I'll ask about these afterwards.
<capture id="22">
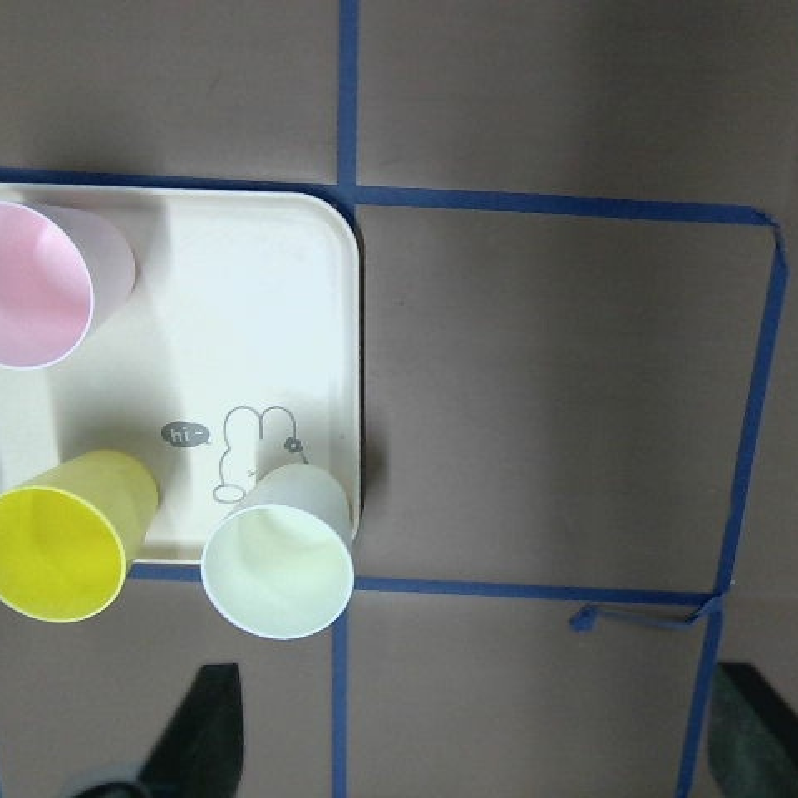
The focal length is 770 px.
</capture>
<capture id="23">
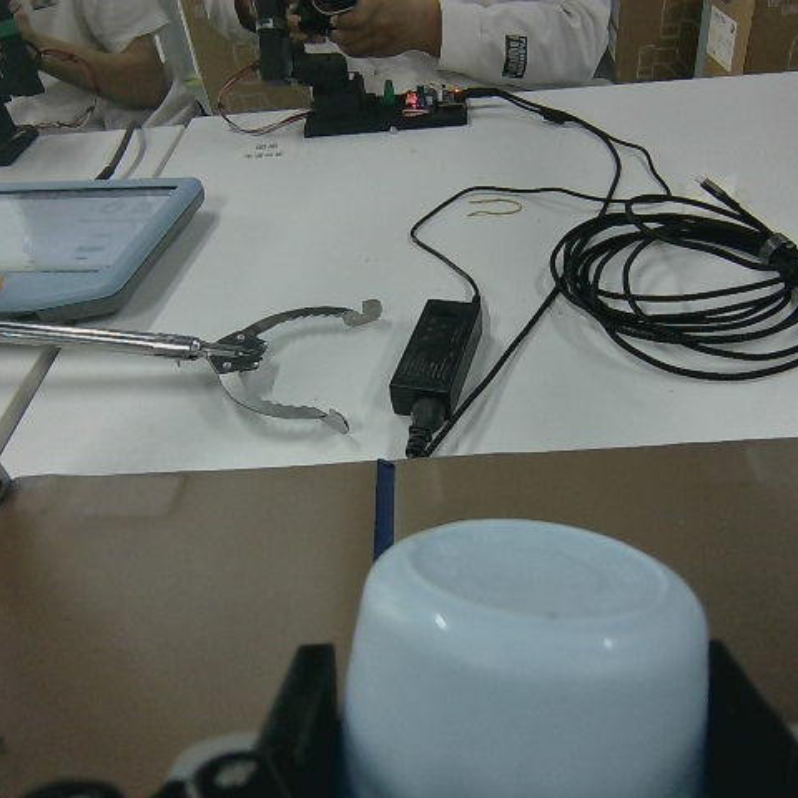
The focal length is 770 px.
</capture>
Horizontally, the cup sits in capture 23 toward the right.
